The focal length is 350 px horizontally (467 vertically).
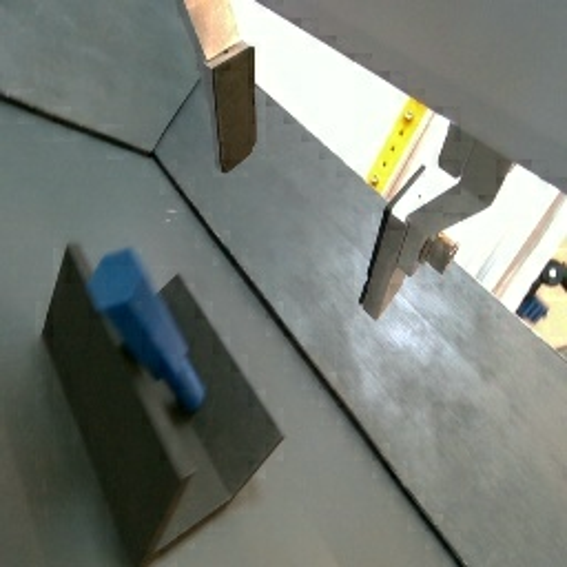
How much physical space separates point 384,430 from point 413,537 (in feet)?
0.237

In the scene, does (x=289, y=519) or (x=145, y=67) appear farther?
(x=145, y=67)

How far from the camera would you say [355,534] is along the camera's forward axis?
242 millimetres

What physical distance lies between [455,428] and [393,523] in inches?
4.03

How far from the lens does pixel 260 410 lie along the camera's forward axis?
0.212 meters

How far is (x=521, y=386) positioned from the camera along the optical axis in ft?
1.130

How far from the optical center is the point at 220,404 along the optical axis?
0.216 meters

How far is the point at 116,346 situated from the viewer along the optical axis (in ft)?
0.521

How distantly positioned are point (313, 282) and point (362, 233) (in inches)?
3.31

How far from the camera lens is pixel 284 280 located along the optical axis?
40.9 cm

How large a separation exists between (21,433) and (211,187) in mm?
357

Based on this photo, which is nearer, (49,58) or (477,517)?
(477,517)

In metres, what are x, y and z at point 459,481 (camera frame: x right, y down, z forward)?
(0.164, 0.132, 0.309)

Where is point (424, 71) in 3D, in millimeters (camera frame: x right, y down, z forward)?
(32, -35, 75)

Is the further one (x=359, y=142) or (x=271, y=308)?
(x=359, y=142)

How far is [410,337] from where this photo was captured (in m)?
0.371

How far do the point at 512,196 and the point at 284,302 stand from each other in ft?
1.056

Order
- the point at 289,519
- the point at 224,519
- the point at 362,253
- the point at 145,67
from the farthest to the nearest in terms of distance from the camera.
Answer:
the point at 145,67 > the point at 362,253 > the point at 289,519 > the point at 224,519

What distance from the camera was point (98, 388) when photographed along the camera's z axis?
16.7 cm

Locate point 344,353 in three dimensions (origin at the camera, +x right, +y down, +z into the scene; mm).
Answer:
(71, 53, 366)

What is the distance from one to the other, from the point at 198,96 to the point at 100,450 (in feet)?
1.654

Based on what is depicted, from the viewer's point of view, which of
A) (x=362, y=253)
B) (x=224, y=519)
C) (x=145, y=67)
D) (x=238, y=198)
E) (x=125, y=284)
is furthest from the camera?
(x=145, y=67)

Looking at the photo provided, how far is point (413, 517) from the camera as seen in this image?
0.974 ft
